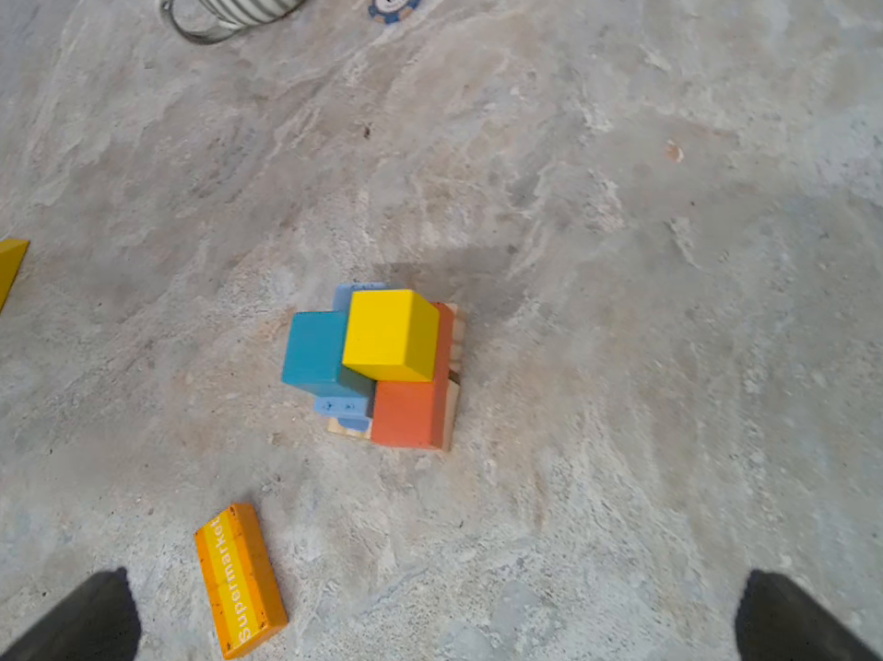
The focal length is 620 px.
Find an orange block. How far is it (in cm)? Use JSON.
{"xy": [417, 406], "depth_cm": 27.2}
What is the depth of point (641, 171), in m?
0.299
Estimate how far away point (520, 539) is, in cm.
26.4
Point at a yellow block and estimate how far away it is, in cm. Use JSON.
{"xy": [233, 548], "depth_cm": 30.1}
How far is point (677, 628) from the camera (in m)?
0.230
